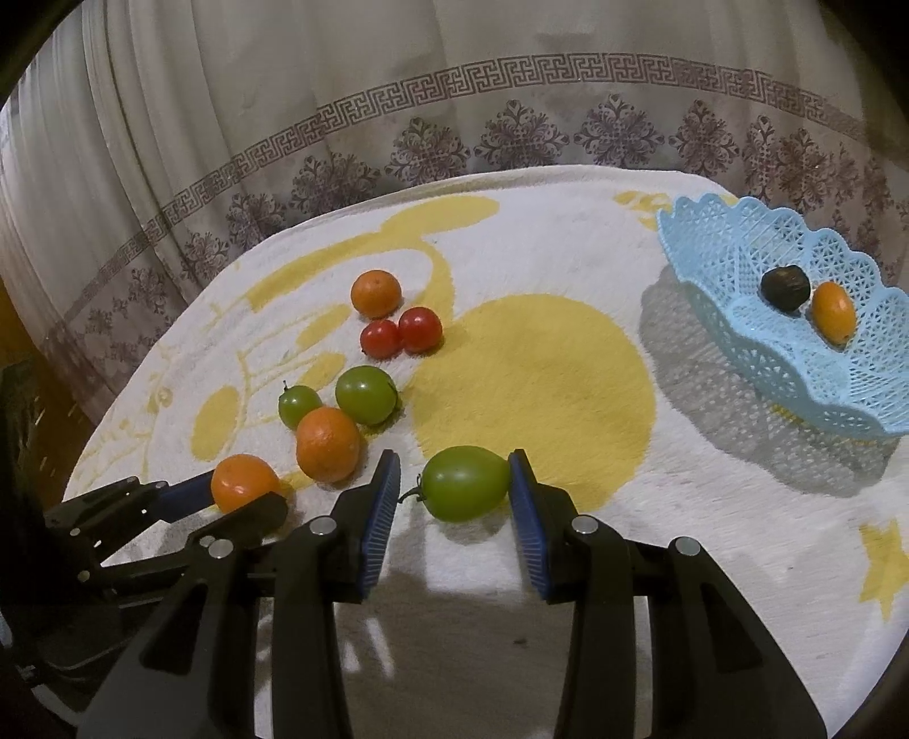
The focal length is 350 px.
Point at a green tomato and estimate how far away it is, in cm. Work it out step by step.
Position in the image: (465, 481)
Endpoints: (465, 445), (465, 521)
Size in pixels = 521 - 445 = 76 px
Physical size ≈ 2.6 cm
Depth = focal length × physical size / size in pixels = 350 × 2.6 / 76 = 12.0 cm
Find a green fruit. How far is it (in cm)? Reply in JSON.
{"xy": [364, 391], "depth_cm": 18.2}
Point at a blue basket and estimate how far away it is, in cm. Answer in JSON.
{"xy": [717, 247], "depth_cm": 18.2}
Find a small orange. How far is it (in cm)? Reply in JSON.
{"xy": [329, 442], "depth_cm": 15.8}
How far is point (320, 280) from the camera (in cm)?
34.7
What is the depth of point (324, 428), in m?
0.160
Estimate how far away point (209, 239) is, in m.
0.500
